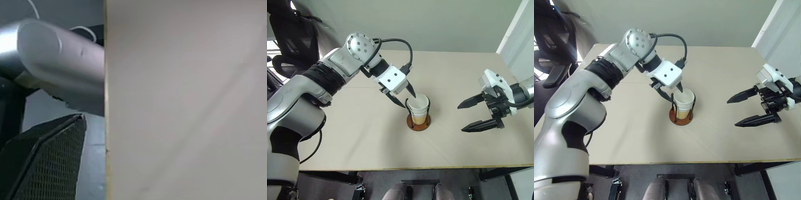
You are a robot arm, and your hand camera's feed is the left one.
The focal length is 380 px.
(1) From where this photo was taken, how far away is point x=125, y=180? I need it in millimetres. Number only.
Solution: 294
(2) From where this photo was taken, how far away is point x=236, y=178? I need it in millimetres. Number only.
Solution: 274
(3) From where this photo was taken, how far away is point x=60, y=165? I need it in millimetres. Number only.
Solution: 89
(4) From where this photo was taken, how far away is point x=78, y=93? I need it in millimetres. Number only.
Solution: 568
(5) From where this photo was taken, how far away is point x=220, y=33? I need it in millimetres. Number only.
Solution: 320
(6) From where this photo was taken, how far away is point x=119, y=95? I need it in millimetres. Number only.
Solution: 320
